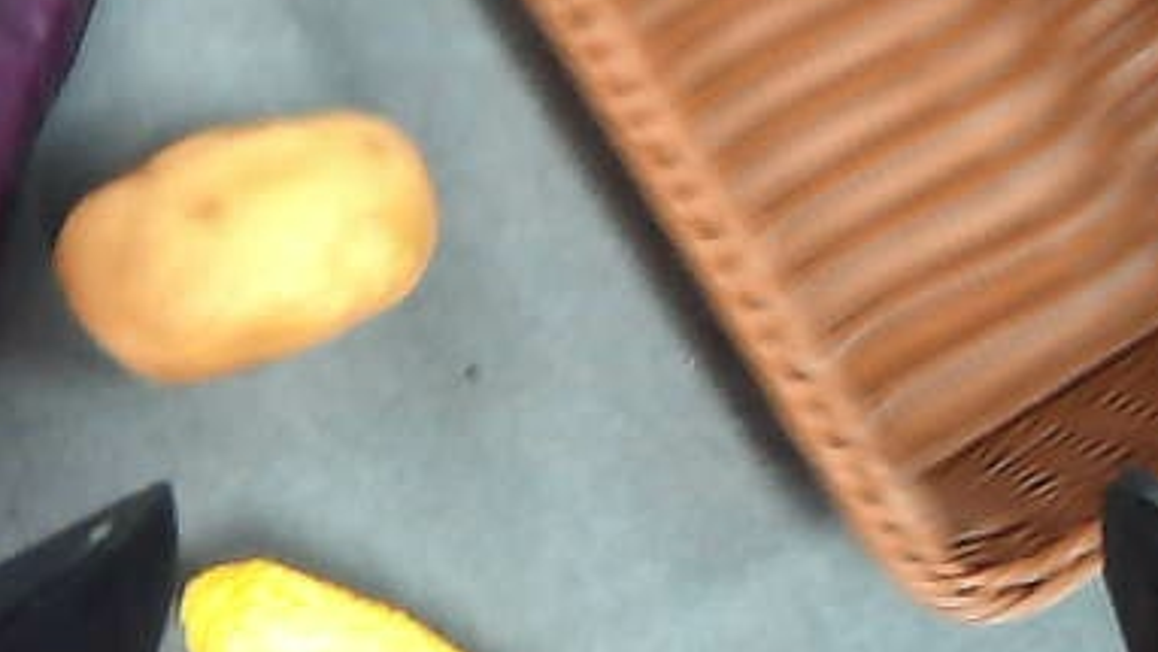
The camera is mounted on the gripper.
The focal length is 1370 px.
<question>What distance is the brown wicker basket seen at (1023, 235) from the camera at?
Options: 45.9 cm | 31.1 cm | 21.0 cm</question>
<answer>45.9 cm</answer>
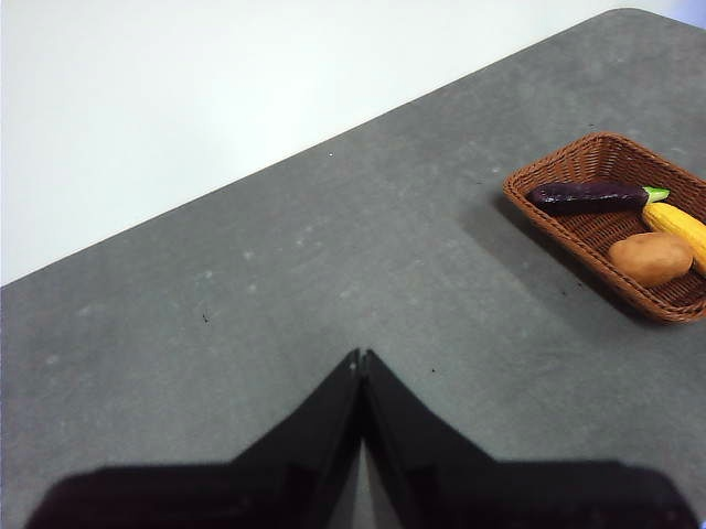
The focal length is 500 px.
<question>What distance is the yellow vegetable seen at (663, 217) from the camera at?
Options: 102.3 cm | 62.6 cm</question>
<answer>62.6 cm</answer>
